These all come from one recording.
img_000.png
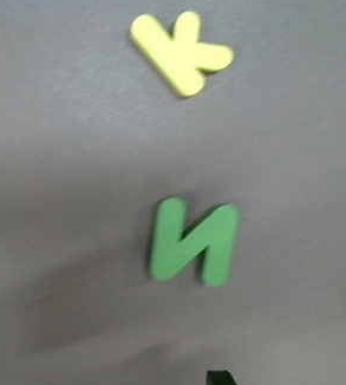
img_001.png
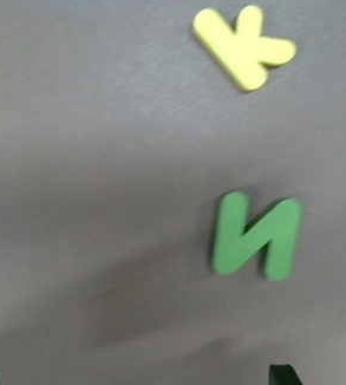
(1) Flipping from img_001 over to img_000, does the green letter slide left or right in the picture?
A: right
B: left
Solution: B
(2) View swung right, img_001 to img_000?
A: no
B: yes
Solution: B
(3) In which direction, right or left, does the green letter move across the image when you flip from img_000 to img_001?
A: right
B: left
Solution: A
